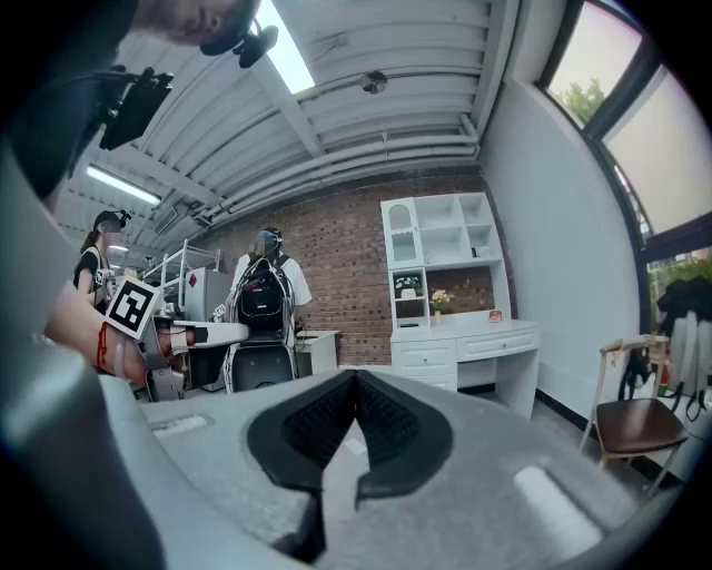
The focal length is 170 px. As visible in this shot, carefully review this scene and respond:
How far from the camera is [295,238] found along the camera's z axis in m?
1.990

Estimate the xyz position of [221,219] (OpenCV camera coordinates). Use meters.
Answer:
(-2.194, -1.068, 2.177)

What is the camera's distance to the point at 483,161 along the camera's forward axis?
1467mm

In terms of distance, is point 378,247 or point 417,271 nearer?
point 417,271

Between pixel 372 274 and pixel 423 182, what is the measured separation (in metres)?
1.268

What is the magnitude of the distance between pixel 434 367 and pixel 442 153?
6.727 feet

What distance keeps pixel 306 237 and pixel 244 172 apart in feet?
4.712

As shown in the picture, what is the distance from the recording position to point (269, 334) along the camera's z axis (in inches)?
32.95

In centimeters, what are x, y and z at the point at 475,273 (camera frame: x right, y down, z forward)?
(118.3, -12.5, 147.5)

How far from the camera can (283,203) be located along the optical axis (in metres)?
2.130

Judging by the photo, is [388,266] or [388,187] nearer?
[388,266]

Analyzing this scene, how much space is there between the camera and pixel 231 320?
75.9 centimetres

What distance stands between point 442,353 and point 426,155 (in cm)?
203.0

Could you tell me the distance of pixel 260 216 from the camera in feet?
7.223

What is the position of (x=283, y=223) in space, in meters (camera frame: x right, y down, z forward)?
(-1.001, -0.843, 2.074)

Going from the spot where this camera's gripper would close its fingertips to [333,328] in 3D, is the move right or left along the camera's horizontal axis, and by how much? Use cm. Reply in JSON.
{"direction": "left", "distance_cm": 25.2}

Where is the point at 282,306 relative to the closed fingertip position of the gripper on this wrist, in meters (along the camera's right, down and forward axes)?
(-0.398, 0.060, 0.746)

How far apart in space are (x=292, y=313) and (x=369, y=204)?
154.1 cm

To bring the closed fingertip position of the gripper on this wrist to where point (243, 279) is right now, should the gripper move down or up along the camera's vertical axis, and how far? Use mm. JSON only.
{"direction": "up", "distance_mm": 84}

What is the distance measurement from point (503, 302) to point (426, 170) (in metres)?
1.693

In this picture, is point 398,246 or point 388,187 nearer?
point 398,246

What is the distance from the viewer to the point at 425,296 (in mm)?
1282

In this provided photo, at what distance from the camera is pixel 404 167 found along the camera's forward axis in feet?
5.807

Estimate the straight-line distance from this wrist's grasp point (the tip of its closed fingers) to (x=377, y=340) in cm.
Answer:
161.6

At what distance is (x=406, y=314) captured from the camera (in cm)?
158.9
